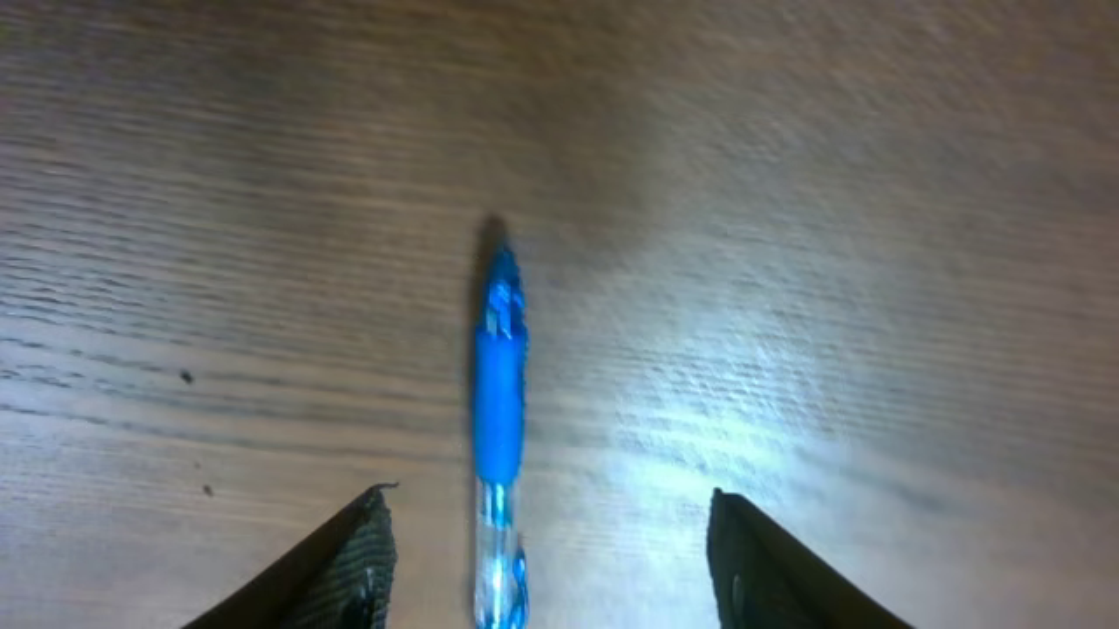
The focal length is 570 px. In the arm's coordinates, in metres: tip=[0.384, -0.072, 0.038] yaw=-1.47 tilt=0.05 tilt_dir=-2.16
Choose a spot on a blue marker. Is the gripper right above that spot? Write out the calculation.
Blue marker: pixel (502, 332)
Where the gripper would land: (547, 372)
Error right in the image: about -0.010 m
Error up in the image: about 0.016 m
Image right, in the arm's axes = (cos(yaw), sin(yaw)) = (cos(-1.47), sin(-1.47)) = (0.101, -0.995)
Image up, in the arm's axes = (-sin(yaw), cos(yaw)) = (0.995, 0.101)
Move = error right * image right + error up * image up = -0.010 * (0.101, -0.995) + 0.016 * (0.995, 0.101) = (0.015, 0.012) m
New position = tip + move = (0.384, -0.072) + (0.015, 0.012) = (0.399, -0.060) m
Distance to move = sqrt(0.015^2 + 0.012^2) = 0.019 m
Lined up (within 0.02 m)? 0.019 < 0.02, so yes
